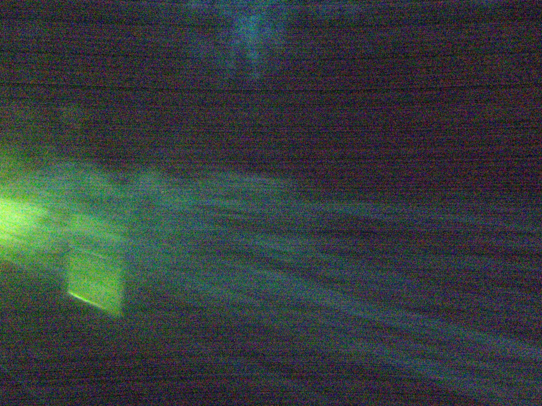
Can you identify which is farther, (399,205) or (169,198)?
(169,198)

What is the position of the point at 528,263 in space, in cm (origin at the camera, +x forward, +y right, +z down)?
(355, 282, 64)

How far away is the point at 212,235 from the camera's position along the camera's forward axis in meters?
5.18

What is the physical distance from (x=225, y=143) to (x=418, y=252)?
507cm

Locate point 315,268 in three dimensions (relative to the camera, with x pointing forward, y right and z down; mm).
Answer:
(4208, 570, 796)

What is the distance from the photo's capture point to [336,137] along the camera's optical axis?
6642 mm

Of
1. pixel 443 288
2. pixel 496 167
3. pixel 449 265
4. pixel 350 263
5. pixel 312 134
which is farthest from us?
pixel 312 134

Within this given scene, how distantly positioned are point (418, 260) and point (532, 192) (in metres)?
2.04

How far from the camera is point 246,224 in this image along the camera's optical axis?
528 cm

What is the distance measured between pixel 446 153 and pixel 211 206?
4.29m

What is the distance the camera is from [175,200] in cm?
669

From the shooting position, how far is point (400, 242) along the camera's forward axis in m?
4.25

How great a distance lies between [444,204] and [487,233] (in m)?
0.80

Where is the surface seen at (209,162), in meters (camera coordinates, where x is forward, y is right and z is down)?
(7.59, -1.38, -0.86)

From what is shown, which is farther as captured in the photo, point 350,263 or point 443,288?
point 350,263

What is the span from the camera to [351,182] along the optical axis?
579cm

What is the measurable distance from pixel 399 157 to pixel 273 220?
9.14ft

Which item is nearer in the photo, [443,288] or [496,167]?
[443,288]

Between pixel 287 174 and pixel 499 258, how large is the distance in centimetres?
380

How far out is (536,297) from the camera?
3.17 metres

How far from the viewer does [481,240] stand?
3.99 metres

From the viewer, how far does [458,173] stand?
5.21 metres

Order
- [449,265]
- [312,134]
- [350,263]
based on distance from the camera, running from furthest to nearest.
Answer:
1. [312,134]
2. [350,263]
3. [449,265]
